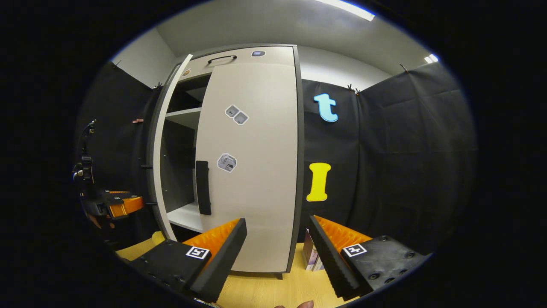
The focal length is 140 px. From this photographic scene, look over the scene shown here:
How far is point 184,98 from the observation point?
1.588 ft

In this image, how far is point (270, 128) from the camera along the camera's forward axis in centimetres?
32.9

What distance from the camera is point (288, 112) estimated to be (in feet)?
1.09

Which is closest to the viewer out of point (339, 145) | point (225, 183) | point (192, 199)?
point (225, 183)

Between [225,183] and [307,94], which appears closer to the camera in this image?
[225,183]

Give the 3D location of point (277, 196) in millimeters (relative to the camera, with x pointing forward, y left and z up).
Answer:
(325, -7, -111)

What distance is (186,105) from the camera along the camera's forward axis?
51.7 centimetres

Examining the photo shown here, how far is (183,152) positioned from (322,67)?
1.59m

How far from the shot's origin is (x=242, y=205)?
1.057 feet

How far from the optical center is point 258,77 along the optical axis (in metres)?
0.34

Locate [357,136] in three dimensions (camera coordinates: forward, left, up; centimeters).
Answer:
(100.0, -70.9, 20.4)

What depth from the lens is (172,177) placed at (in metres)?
0.47

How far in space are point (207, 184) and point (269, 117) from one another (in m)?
0.24

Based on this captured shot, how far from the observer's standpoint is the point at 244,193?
1.059ft

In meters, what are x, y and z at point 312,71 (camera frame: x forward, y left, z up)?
(1.104, -0.387, 0.994)

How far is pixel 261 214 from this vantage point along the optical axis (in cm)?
32.3

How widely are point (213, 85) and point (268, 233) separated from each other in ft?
1.69

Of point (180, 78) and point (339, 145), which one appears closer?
point (180, 78)

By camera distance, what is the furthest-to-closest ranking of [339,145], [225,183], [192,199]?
[339,145] > [192,199] > [225,183]

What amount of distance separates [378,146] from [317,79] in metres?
0.89

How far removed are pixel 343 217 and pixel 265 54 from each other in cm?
136.0

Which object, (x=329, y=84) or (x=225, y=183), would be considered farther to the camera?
(x=329, y=84)

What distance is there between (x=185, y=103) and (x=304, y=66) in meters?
1.23
